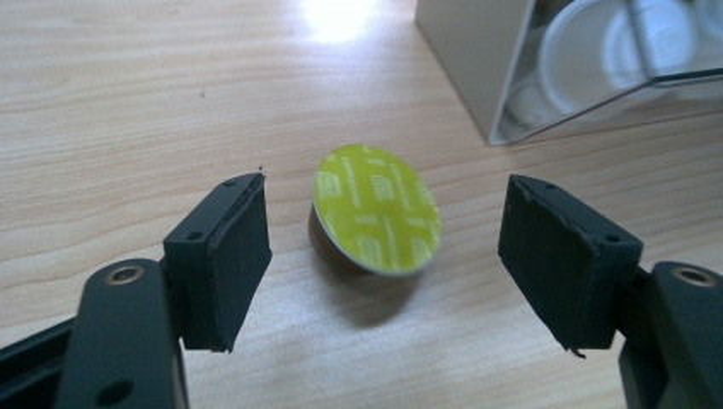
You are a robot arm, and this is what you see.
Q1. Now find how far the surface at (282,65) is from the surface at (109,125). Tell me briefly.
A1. That's roughly 10.1 centimetres.

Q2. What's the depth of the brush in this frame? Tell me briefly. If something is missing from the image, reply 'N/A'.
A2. N/A

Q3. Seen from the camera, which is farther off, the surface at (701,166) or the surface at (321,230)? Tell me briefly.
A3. It would be the surface at (701,166).

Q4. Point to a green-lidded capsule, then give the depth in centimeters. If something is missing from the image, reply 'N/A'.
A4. (377,210), 12.5 centimetres

